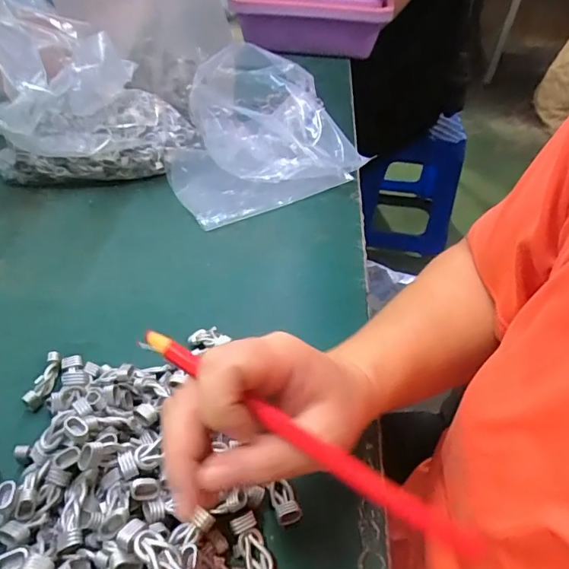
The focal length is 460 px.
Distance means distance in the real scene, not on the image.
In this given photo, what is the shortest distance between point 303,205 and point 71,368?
297mm

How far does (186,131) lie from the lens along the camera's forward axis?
1.918 feet

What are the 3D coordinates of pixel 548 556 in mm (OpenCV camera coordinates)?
(104, 107, 182)

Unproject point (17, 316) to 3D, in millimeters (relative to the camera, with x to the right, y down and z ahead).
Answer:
(-229, 28, 394)

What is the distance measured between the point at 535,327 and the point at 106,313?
0.330m

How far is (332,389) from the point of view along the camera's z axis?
221mm

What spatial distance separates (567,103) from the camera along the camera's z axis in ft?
5.833

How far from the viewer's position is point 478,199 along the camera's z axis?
6.457 feet

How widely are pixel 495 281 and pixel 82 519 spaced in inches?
11.01

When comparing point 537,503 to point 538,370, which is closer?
point 537,503

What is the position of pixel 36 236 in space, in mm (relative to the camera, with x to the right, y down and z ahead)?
(-252, -48, 470)

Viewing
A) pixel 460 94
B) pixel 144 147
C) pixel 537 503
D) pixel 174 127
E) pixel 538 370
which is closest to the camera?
pixel 537 503

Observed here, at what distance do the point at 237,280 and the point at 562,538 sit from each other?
1.052ft

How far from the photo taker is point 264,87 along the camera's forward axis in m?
0.611

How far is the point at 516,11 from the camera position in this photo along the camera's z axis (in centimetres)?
189.8

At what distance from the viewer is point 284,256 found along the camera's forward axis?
47.0cm

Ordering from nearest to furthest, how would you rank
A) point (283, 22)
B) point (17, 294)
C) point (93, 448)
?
point (93, 448) < point (17, 294) < point (283, 22)

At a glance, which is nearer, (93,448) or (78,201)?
(93,448)

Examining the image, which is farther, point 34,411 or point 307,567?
point 34,411

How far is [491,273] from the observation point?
0.967 ft

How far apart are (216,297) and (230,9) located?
0.549m

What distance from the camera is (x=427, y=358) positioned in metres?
0.294

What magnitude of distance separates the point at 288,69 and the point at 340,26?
24.2 cm
